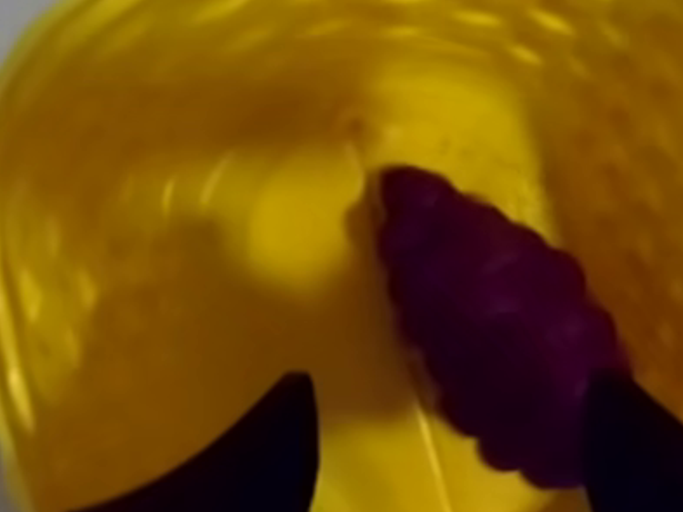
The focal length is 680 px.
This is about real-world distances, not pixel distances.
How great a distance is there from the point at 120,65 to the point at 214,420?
0.419 feet

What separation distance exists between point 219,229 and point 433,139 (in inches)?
3.32

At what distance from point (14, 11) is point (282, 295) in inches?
7.04

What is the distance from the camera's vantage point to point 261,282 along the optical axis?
0.245 m

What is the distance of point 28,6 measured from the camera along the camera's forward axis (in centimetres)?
26.2

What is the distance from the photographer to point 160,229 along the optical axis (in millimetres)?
226

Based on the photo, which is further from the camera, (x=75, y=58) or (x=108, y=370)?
(x=108, y=370)

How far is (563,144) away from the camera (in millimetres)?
221

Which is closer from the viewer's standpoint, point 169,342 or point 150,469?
point 150,469

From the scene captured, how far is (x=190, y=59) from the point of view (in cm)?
18.7

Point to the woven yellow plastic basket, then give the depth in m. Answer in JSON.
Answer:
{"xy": [129, 271], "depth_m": 0.206}

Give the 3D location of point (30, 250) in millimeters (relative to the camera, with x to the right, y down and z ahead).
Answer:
(-80, -1, 159)

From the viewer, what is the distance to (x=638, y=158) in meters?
0.179

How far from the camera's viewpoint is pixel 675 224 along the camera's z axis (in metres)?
0.170

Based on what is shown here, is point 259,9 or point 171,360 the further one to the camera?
point 171,360

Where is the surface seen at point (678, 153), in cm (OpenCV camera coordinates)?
(8.8, -2.7, 16.0)

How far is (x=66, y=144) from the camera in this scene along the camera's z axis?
6.71 inches

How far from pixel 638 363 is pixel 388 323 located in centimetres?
8.8
